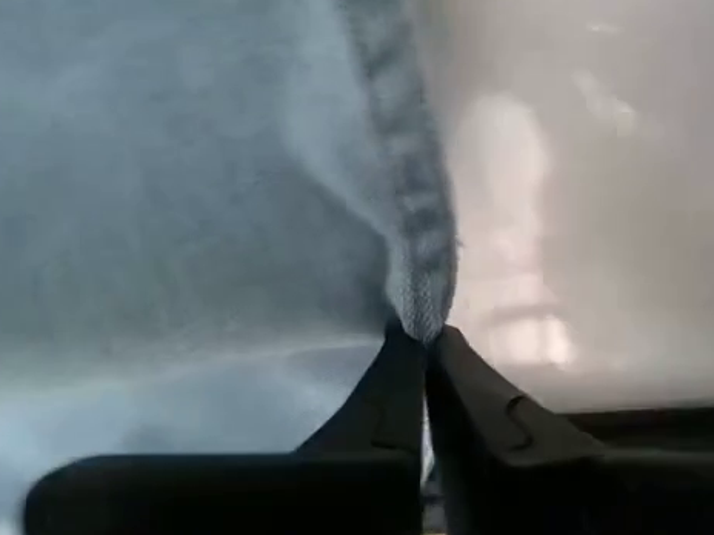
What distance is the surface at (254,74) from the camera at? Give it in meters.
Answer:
0.104 meters
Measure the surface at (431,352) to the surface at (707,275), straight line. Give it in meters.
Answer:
0.090 meters
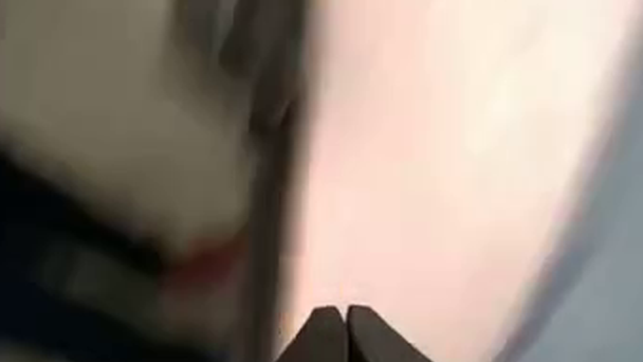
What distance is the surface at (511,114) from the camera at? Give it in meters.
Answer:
0.197 meters
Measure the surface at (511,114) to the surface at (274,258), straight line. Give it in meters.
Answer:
0.091 meters
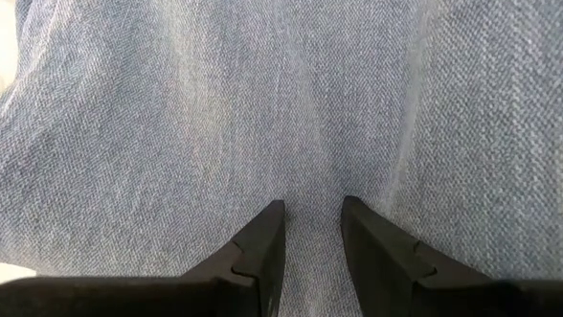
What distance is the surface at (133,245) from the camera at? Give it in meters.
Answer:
0.122 meters
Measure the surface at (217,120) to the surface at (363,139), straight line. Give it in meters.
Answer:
0.055 meters
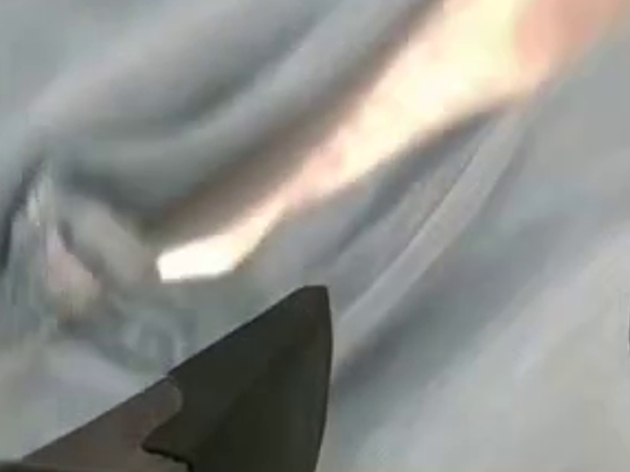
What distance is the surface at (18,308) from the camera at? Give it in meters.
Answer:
0.186 meters
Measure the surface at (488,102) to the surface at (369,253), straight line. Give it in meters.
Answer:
0.060 meters
